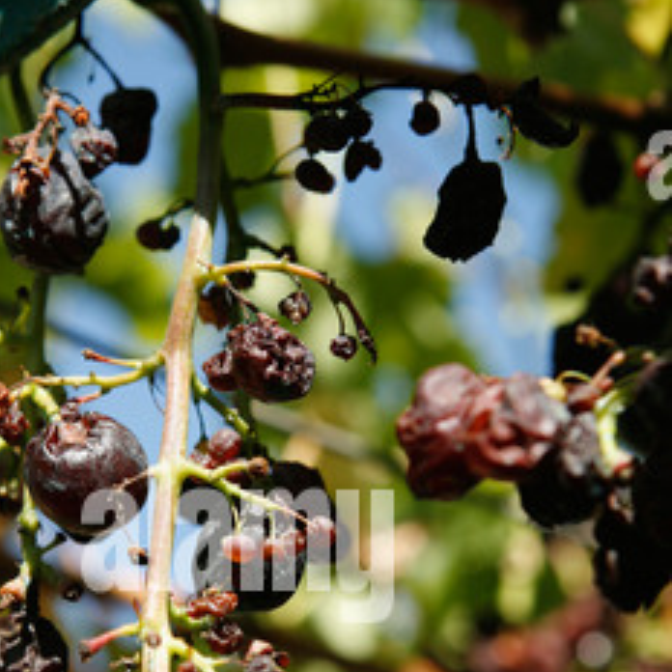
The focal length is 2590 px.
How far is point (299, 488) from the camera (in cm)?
32.7
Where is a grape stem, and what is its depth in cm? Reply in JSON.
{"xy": [166, 546], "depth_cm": 28.4}
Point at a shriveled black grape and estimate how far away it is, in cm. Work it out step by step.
Position in the image: (88, 473)
Edges: (56, 418), (114, 525)
Apparent size = sqrt((114 - 56)**2 + (525 - 418)**2) = 122 px
Real size ~ 1.5 cm
Distance from the camera = focal length * real size / apparent size = 2590 * 1.5 / 122 = 31.8 cm
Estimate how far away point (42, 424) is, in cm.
32.1
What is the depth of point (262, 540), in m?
0.312
